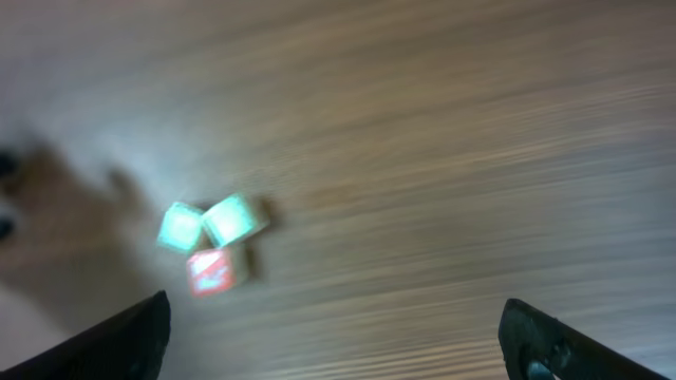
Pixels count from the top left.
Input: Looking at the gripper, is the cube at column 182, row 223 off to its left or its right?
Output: left
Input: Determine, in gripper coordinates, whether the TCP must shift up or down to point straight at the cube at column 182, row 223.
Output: down
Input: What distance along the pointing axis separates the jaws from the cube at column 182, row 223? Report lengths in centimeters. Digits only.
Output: 15.1
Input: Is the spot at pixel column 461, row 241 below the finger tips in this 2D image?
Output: no
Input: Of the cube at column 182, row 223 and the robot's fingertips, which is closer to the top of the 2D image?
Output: the cube at column 182, row 223
